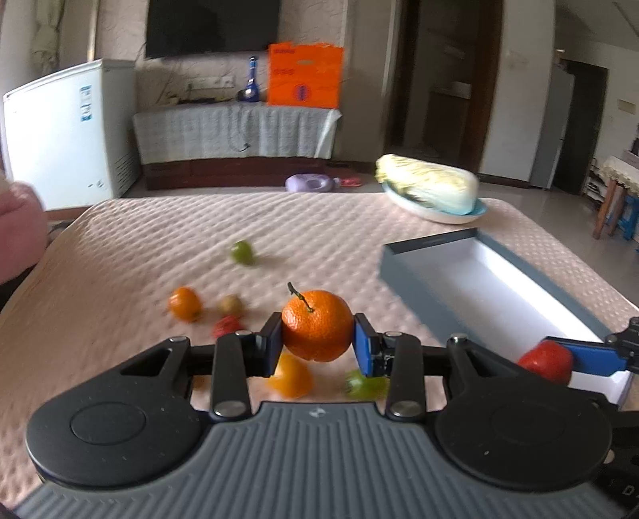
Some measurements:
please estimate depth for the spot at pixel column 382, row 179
56.2 cm.

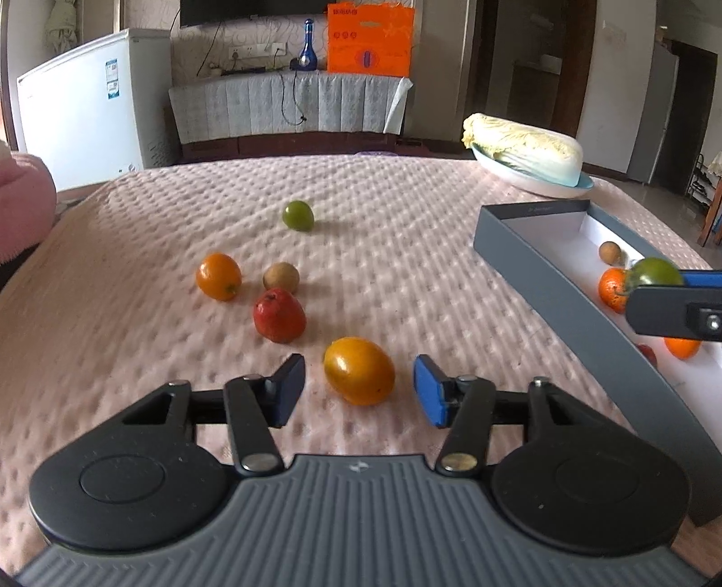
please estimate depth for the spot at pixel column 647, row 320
9.0 cm.

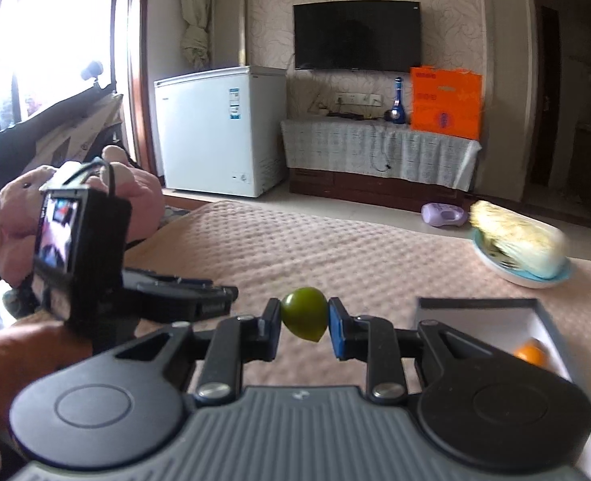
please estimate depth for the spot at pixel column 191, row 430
4.4 cm.

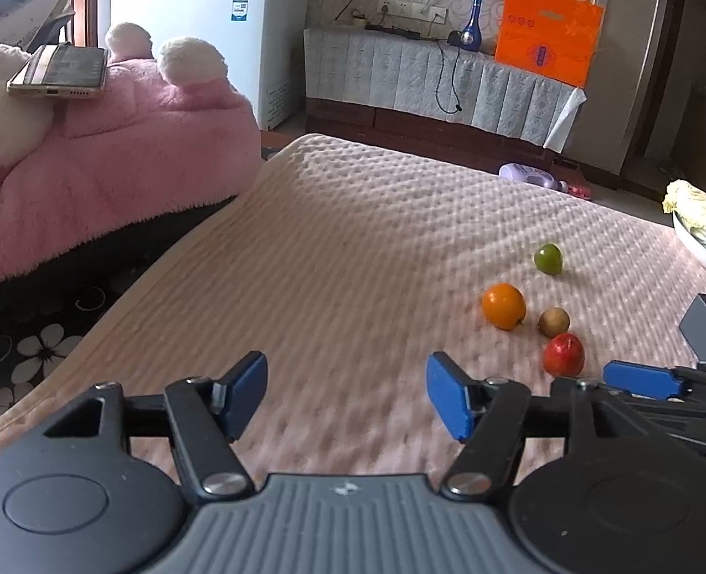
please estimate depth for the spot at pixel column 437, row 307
30.3 cm.

